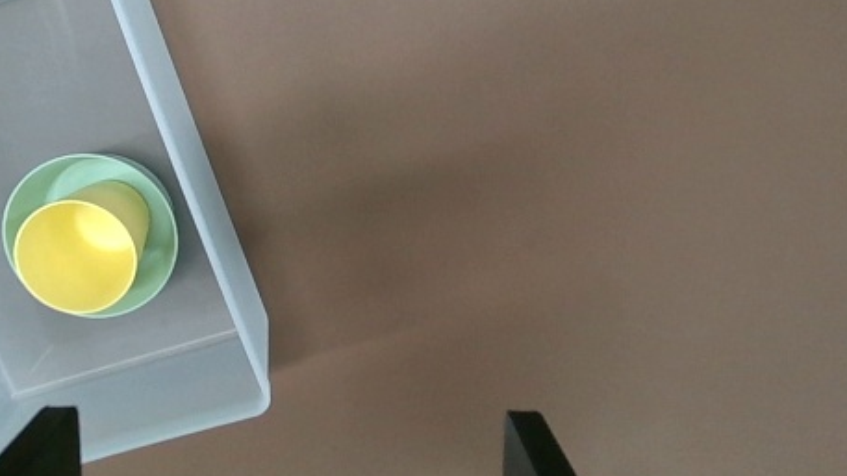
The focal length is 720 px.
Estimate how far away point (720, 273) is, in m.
0.56
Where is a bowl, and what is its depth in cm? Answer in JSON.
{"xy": [164, 236], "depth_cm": 52.9}
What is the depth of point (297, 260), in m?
0.56
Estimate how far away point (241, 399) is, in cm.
48.5
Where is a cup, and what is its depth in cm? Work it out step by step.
Location: (78, 256)
Opposite edges: (21, 279), (149, 225)
Apparent size = sqrt((149 - 21)**2 + (279 - 225)**2) = 139 px
True size ~ 8.8 cm
Distance = focal length * true size / apparent size = 720 * 8.8 / 139 = 45.6 cm
